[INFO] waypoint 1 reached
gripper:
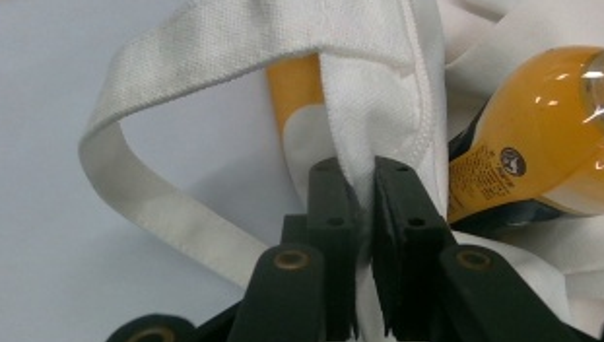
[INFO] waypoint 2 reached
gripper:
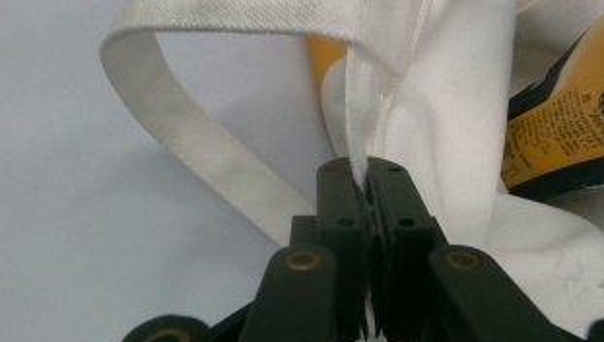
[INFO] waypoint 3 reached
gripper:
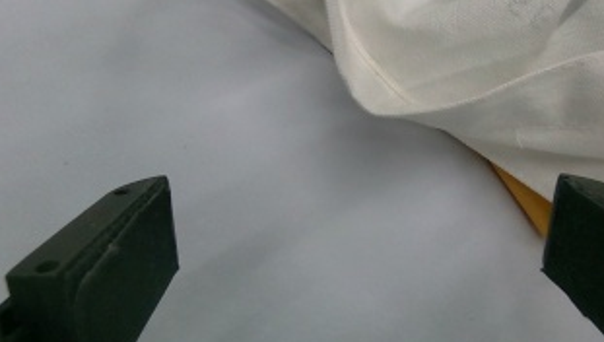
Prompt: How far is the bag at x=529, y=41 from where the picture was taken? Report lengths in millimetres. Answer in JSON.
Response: {"answer_mm": 146}

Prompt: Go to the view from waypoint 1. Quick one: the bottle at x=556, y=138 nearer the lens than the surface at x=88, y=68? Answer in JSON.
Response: {"answer": true}

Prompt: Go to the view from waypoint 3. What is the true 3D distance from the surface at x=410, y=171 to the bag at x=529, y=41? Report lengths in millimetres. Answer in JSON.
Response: {"answer_mm": 65}

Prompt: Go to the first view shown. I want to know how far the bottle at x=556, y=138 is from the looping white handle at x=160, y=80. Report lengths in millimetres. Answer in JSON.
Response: {"answer_mm": 118}

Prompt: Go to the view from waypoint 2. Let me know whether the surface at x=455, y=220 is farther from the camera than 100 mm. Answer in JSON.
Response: {"answer": true}

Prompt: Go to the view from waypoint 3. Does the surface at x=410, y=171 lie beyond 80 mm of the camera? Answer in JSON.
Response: {"answer": true}

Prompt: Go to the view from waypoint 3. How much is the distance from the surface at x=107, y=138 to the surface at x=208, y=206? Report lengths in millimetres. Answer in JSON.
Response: {"answer_mm": 44}

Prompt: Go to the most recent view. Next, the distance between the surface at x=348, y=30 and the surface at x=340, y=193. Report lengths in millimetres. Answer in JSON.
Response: {"answer_mm": 62}

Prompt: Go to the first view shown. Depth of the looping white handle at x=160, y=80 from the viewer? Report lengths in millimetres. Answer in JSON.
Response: {"answer_mm": 94}

